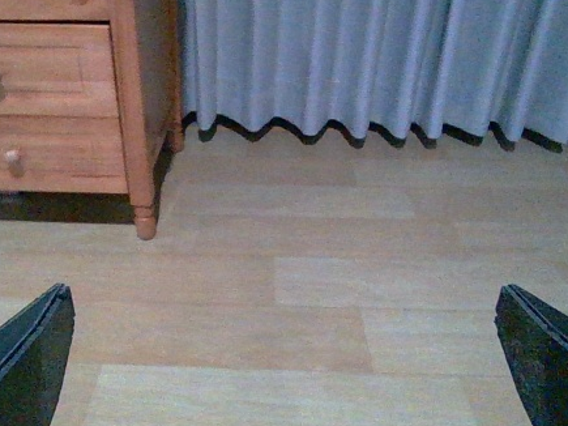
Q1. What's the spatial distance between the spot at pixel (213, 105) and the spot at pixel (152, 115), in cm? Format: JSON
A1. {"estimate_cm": 33.7}

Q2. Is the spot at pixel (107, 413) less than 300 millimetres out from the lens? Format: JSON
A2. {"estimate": false}

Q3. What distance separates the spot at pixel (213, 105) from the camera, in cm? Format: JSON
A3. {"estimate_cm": 120.5}

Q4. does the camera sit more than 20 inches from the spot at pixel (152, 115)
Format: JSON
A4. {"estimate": true}

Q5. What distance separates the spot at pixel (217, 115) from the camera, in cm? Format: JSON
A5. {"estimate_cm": 136.9}

